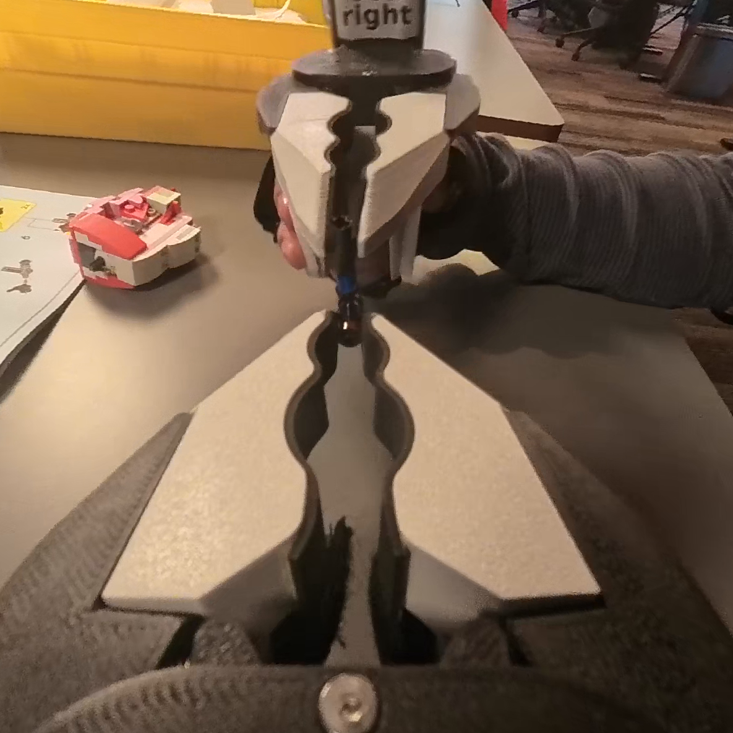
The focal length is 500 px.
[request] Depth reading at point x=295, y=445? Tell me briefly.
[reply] The picture puts point x=295, y=445 at a depth of 88 millimetres.
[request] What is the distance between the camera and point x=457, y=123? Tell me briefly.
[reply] The camera is separated from point x=457, y=123 by 178 millimetres.
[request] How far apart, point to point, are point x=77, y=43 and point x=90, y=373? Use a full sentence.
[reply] A straight line from point x=77, y=43 to point x=90, y=373 would be 281 millimetres long.
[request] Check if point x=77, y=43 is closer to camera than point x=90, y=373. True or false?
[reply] False.
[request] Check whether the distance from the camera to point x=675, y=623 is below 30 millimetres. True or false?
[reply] False.
